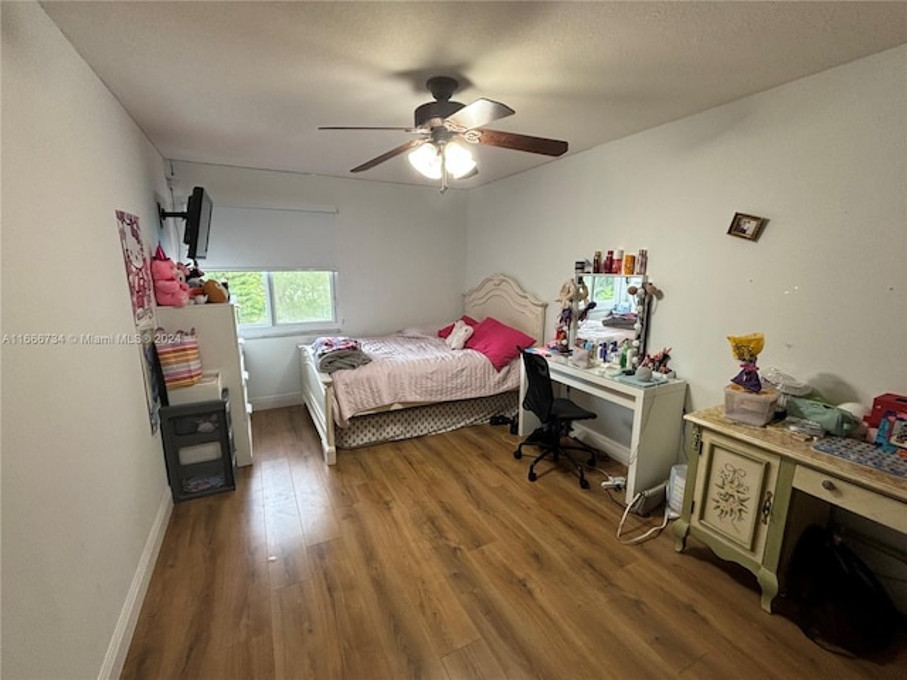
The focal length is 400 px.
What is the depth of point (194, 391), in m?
2.558
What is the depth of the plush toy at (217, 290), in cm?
290.0
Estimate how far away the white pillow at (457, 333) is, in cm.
403.5
